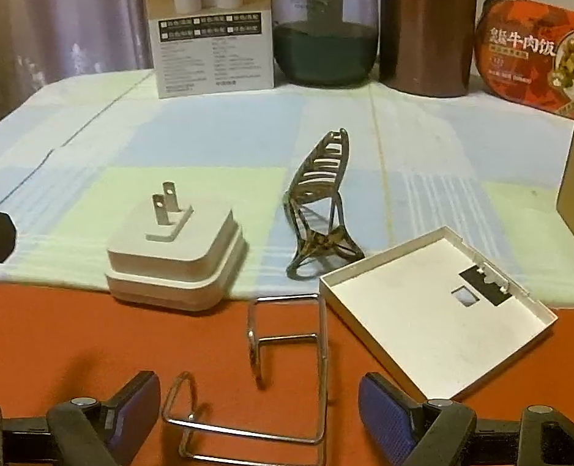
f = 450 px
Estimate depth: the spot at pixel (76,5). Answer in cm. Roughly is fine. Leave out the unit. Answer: 127
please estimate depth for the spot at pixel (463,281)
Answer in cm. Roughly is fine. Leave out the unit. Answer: 23
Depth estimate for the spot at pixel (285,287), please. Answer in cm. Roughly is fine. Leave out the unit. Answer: 23
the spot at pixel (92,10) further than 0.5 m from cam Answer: yep
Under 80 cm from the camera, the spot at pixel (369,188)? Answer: yep
